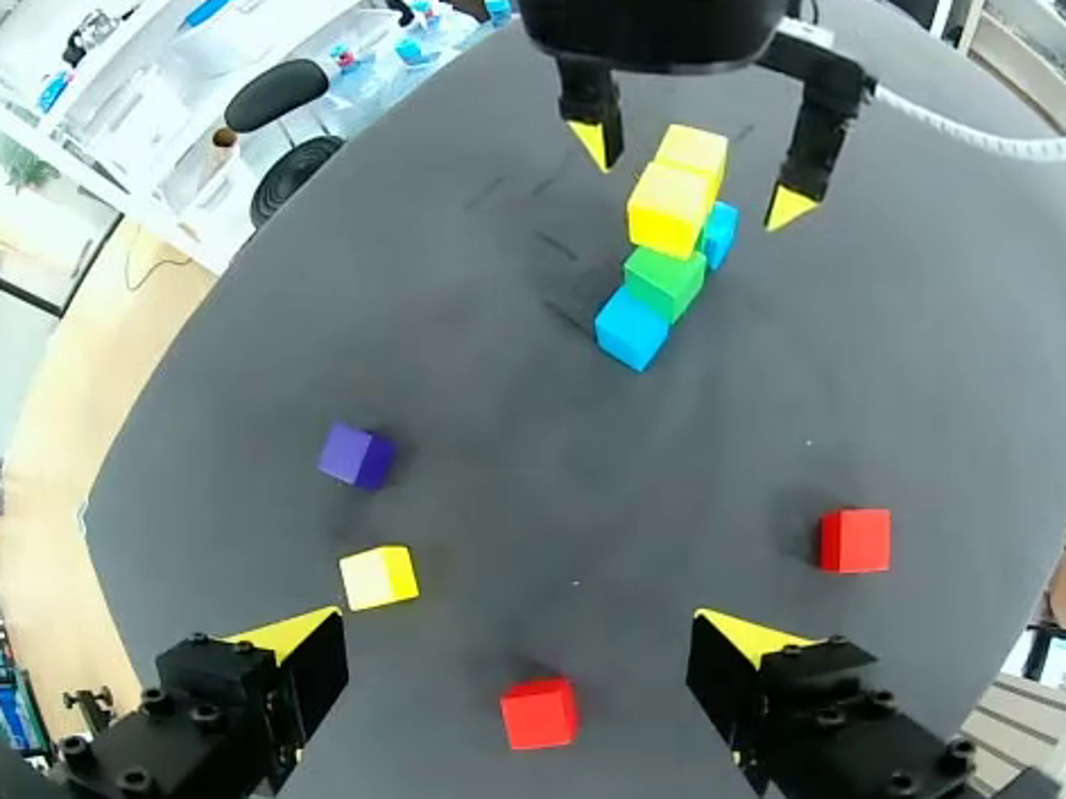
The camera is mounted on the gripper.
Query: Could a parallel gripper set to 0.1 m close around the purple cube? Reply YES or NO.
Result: YES
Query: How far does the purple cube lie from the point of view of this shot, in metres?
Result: 0.263
